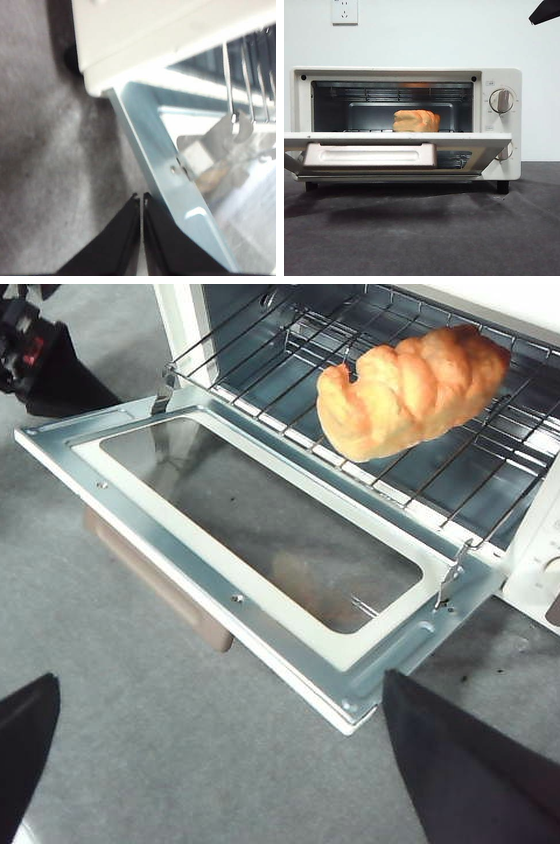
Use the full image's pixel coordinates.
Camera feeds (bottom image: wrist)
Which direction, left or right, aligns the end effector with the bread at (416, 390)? right
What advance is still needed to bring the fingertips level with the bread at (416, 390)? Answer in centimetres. 20.1 cm
